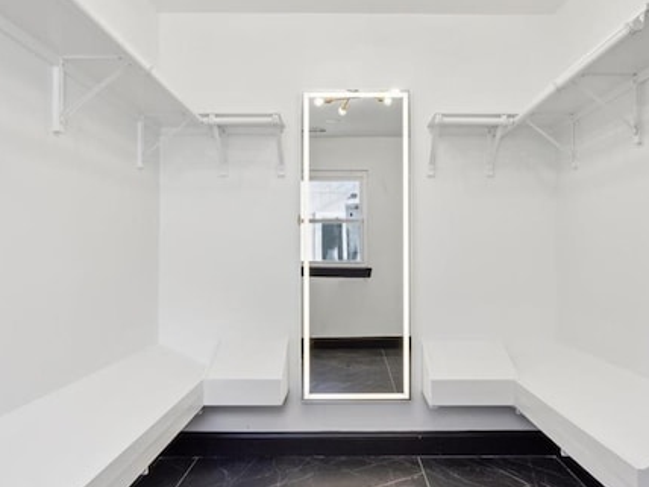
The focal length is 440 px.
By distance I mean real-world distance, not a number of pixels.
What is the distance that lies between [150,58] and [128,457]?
6.27ft

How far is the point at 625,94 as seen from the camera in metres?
1.72

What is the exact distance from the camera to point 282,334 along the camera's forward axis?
232cm

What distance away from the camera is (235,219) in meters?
2.37

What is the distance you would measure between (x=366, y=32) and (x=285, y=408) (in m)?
2.05

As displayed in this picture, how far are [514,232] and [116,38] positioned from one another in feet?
6.47

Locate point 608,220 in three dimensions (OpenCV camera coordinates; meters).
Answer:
(1.22, -0.10, 1.81)

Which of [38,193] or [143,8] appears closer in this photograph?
[38,193]

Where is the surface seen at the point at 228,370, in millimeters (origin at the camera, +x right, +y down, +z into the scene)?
(-467, 629, 2138)

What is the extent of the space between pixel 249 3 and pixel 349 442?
2.33 meters

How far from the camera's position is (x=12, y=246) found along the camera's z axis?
138cm

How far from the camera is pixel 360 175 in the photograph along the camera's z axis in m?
2.34

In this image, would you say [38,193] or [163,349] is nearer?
[38,193]

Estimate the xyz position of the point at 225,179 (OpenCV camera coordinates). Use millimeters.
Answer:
(-523, -334, 2389)

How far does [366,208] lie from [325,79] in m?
0.72

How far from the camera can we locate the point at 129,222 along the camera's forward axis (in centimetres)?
209

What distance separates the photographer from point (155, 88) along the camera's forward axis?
6.12 ft

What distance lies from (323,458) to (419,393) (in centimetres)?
60

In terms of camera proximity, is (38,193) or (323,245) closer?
(38,193)

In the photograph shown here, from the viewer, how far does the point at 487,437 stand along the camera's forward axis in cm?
220

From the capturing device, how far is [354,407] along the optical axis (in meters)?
2.27
